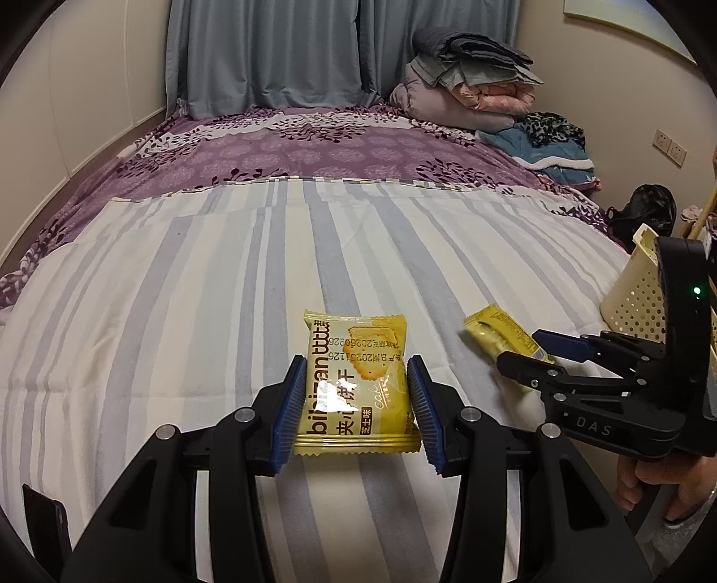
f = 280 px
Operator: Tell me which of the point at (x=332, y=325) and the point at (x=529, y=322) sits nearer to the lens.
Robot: point at (x=332, y=325)
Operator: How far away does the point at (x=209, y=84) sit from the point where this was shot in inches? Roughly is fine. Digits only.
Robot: 34
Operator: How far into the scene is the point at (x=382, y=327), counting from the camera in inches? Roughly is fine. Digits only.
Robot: 5
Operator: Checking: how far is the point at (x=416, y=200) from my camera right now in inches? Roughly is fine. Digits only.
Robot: 16
